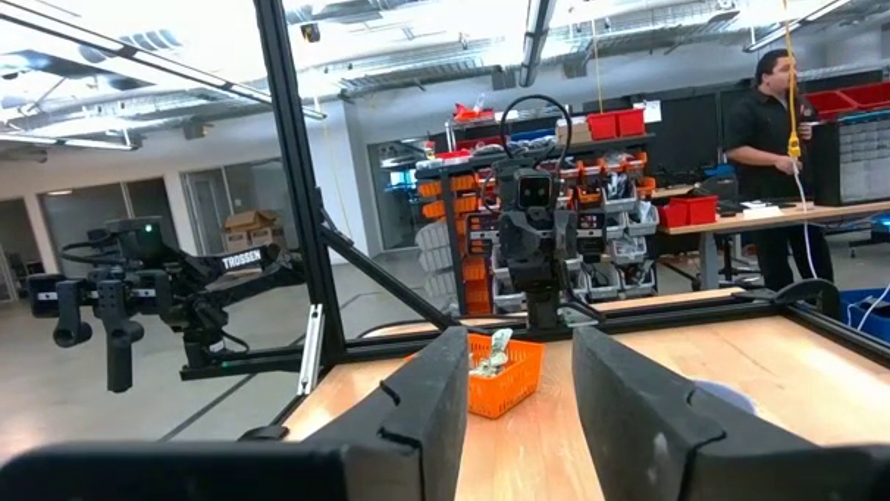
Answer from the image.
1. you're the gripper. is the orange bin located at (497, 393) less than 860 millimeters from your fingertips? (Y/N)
Y.
